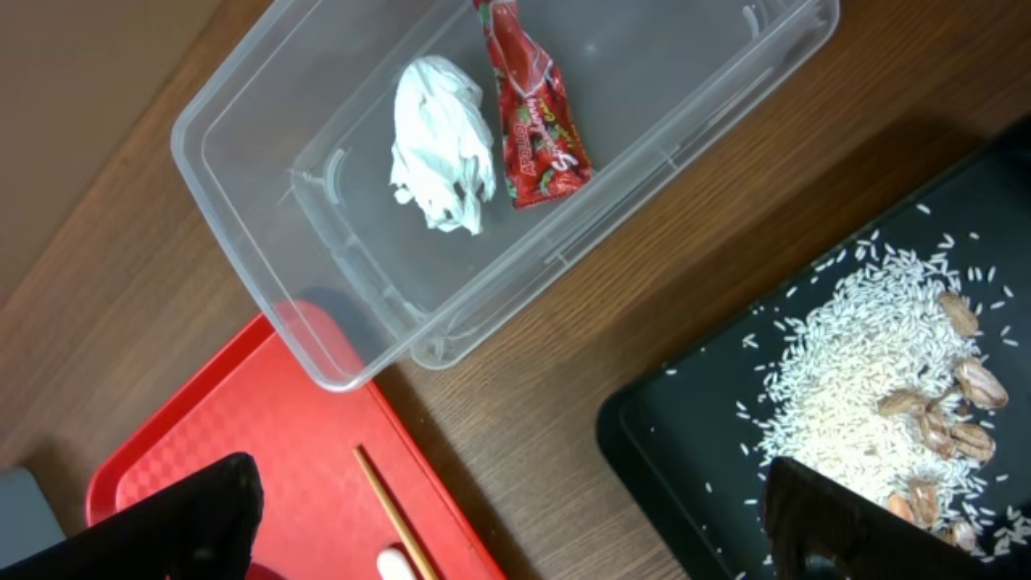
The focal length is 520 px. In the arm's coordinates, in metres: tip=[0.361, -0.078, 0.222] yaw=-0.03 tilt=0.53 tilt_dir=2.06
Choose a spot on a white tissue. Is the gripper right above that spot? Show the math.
White tissue: at (442, 145)
Where the gripper would land: (618, 356)
Offset right in the picture ≈ -0.102 m
Offset up in the picture ≈ 0.126 m
Picture right, in the arm's axes = (cos(yaw), sin(yaw)) = (cos(-0.03), sin(-0.03)) = (1.000, -0.030)
Picture up, in the arm's axes = (-sin(yaw), cos(yaw)) = (0.030, 1.000)
Move = offset right · picture right + offset up · picture up = -0.102 · (1.000, -0.030) + 0.126 · (0.030, 1.000) = (-0.098, 0.129) m
New position = tip + move = (0.361, -0.078) + (-0.098, 0.129) = (0.263, 0.051) m
Distance to move = √((-0.098)² + 0.129²) = 0.162 m
Lined up (within 0.02 m)? 0.162 ≥ 0.02, so no
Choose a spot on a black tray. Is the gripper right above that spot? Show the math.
Black tray: at (670, 429)
Where the gripper would land: (618, 356)
Offset right in the picture ≈ 0.030 m
Offset up in the picture ≈ -0.042 m
Picture right, in the arm's axes = (cos(yaw), sin(yaw)) = (cos(-0.03), sin(-0.03)) = (1.000, -0.030)
Picture up, in the arm's axes = (-sin(yaw), cos(yaw)) = (0.030, 1.000)
Move = offset right · picture right + offset up · picture up = 0.030 · (1.000, -0.030) + (-0.042) · (0.030, 1.000) = (0.029, -0.043) m
New position = tip + move = (0.361, -0.078) + (0.029, -0.043) = (0.390, -0.121) m
Distance to move = √(0.029² + (-0.043)²) = 0.052 m
Lined up (within 0.02 m)? 0.052 ≥ 0.02, so no
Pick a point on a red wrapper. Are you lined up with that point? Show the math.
Red wrapper: at (550, 169)
Where the gripper would land: (618, 356)
Offset right in the picture ≈ -0.036 m
Offset up in the picture ≈ 0.108 m
Picture right, in the arm's axes = (cos(yaw), sin(yaw)) = (cos(-0.03), sin(-0.03)) = (1.000, -0.030)
Picture up, in the arm's axes = (-sin(yaw), cos(yaw)) = (0.030, 1.000)
Move = offset right · picture right + offset up · picture up = -0.036 · (1.000, -0.030) + 0.108 · (0.030, 1.000) = (-0.033, 0.109) m
New position = tip + move = (0.361, -0.078) + (-0.033, 0.109) = (0.328, 0.031) m
Distance to move = √((-0.033)² + 0.109²) = 0.114 m
Lined up (within 0.02 m)? 0.114 ≥ 0.02, so no
